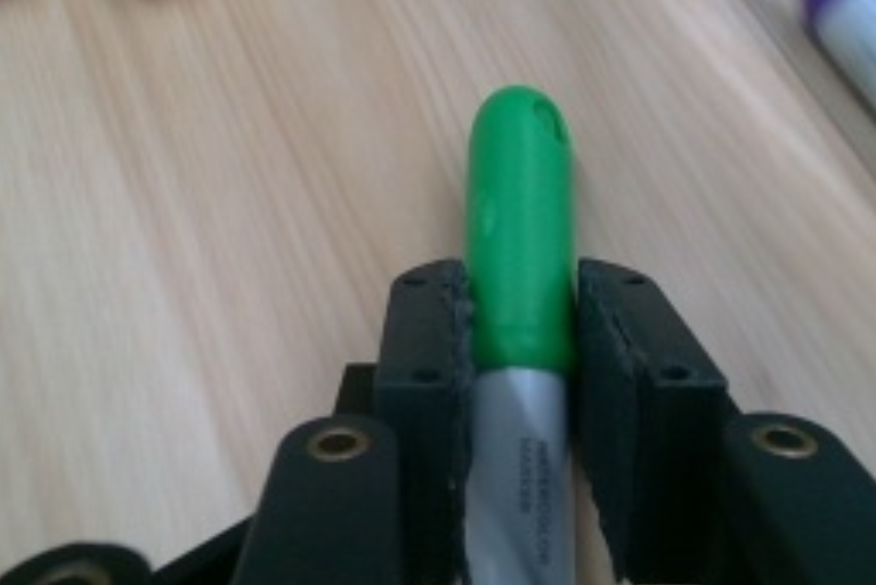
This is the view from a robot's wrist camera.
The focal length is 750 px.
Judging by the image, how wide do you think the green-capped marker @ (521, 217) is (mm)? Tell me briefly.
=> The green-capped marker @ (521, 217) is approximately 13mm in width.
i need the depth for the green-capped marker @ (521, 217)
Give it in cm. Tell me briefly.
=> Relative to the camera, the green-capped marker @ (521, 217) sits at a depth of 9.4cm.
